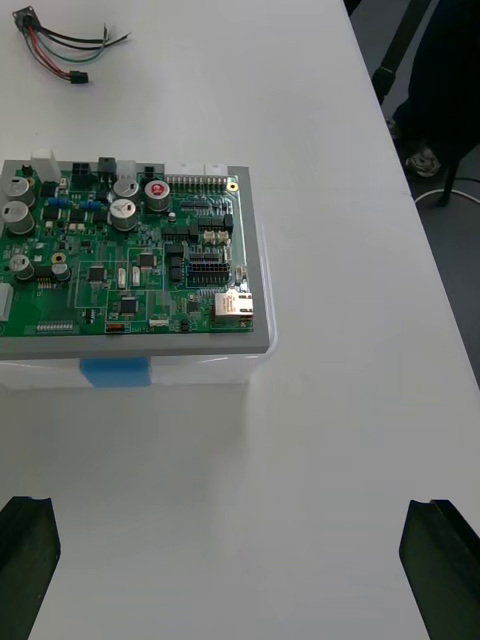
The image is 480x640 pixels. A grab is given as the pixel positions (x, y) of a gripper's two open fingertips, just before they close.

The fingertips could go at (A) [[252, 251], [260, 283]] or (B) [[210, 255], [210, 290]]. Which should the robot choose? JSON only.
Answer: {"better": "B", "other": "misses"}

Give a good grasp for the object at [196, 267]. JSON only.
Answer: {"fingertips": [[173, 271], [244, 273]]}

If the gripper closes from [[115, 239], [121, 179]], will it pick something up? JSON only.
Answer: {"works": true}

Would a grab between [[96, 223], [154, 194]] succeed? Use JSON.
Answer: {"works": false, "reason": "blocked"}

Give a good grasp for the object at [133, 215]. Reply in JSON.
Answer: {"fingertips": [[121, 248], [133, 173]]}

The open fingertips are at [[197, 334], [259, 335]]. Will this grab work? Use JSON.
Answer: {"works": false, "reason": "slips"}

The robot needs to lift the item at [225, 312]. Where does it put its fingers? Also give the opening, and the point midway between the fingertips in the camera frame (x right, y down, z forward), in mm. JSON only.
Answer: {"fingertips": [[230, 284], [233, 338]], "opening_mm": 39, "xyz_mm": [-2, -7, 261]}

